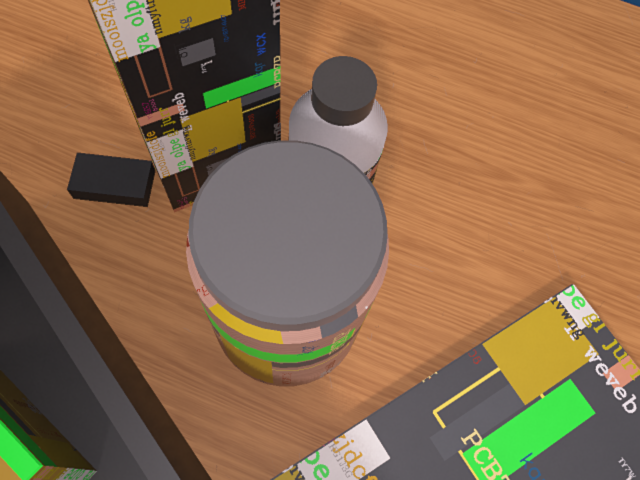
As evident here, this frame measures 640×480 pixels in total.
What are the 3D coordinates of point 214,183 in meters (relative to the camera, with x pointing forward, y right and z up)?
(0.251, -0.041, 0.022)

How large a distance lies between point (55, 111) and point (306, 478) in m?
0.277

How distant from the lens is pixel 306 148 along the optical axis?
259 millimetres

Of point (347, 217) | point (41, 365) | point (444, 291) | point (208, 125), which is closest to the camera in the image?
point (347, 217)

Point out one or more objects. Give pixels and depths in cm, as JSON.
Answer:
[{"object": "jar", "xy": [287, 258], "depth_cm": 24.1}]

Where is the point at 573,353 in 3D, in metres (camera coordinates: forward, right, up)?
(0.360, 0.142, -0.064)

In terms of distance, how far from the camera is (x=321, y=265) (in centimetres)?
24.1

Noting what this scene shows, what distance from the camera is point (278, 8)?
26.9 cm

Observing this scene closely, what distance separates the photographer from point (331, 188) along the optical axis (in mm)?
253

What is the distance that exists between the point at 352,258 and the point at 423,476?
152 millimetres

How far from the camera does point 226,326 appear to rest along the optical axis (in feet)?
0.837

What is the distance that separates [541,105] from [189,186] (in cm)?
24.3

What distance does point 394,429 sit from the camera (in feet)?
1.115

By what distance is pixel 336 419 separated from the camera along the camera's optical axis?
0.354 meters

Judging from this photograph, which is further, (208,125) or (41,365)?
(41,365)

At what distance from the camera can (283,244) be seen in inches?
9.58

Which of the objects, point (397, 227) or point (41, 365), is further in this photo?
point (397, 227)

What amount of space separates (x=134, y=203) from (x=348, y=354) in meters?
0.158
